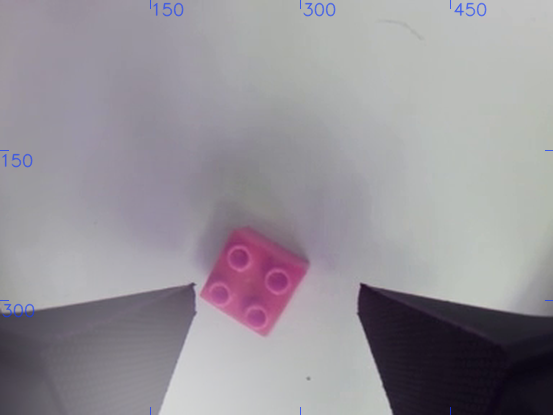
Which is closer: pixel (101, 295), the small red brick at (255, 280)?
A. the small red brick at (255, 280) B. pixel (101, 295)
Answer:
A
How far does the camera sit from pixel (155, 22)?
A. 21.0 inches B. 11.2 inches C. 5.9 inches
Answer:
C
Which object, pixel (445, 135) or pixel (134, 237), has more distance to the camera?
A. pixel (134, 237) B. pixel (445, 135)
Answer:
A
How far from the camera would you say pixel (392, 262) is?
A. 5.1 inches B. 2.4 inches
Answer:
A
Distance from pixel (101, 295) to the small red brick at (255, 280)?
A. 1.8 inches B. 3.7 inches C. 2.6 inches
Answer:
B
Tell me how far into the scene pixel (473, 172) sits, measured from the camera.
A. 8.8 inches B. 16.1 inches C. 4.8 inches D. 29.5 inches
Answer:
C
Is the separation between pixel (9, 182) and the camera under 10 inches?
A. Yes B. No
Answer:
A
